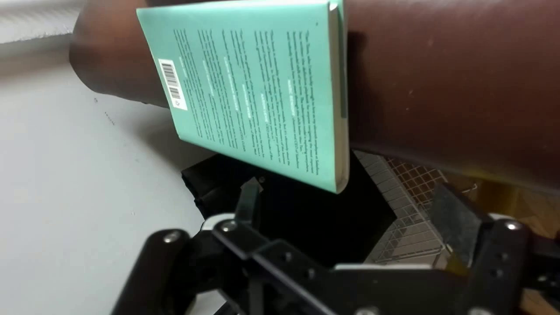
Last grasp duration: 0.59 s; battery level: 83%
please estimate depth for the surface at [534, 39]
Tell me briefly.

That's 17.9 cm.

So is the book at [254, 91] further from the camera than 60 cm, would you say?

nope

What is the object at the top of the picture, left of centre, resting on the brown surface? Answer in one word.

Book

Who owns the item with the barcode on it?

Can't tell from the photo.

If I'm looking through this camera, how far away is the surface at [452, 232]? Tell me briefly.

Around 14.0 cm.

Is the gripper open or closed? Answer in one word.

Open

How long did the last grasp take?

The last grasp took 0.59 s.

